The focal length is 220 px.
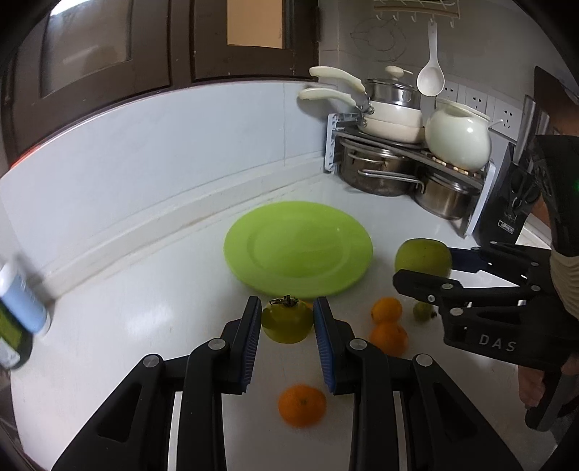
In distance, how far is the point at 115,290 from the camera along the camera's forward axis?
0.266 meters

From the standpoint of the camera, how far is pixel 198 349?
0.070m

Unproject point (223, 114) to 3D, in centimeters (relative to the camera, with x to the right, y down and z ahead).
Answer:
(-11.6, -23.7, 34.0)

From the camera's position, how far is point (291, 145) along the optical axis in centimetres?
48.5

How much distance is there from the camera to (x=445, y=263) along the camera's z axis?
0.134 m

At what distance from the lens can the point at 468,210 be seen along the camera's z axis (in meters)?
0.392

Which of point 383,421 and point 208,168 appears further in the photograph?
point 208,168

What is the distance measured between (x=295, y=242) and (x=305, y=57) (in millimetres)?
499

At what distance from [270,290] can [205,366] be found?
196 millimetres

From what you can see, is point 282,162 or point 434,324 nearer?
point 434,324

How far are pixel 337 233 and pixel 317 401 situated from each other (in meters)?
0.264

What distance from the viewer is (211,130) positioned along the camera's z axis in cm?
34.2

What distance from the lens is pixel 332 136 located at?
0.499 metres

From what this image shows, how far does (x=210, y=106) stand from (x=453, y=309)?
1.374 ft

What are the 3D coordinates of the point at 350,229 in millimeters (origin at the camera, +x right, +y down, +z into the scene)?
(103, -27, 353)

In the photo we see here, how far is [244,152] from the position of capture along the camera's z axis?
41.4 centimetres

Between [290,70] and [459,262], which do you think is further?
[290,70]
